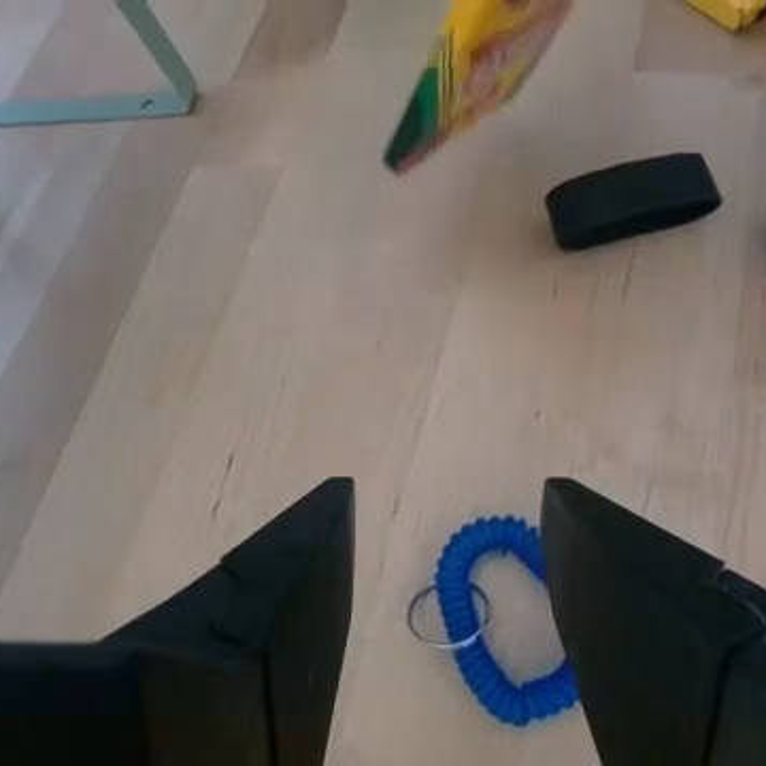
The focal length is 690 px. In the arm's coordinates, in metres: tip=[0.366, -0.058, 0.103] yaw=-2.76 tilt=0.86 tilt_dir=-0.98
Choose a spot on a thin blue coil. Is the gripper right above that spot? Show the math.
Thin blue coil: pixel (535, 701)
Where the gripper would land: (503, 621)
Offset right in the picture ~ 0.007 m
Offset up in the picture ~ -0.022 m
Picture right, in the arm's axes = (cos(yaw), sin(yaw)) = (cos(-2.76), sin(-2.76)) = (-0.928, -0.372)
Picture up, in the arm's axes = (-sin(yaw), cos(yaw)) = (0.372, -0.928)
Move = offset right * picture right + offset up * picture up = 0.007 * (-0.928, -0.372) + (-0.022) * (0.372, -0.928) = (-0.015, 0.018) m
Target = tip + move = (0.366, -0.058) + (-0.015, 0.018) = (0.351, -0.040) m
Length of the move = sqrt((-0.015)**2 + 0.018**2) = 0.023 m
Lined up (within 0.02 m)? 0.023 >= 0.02, so no
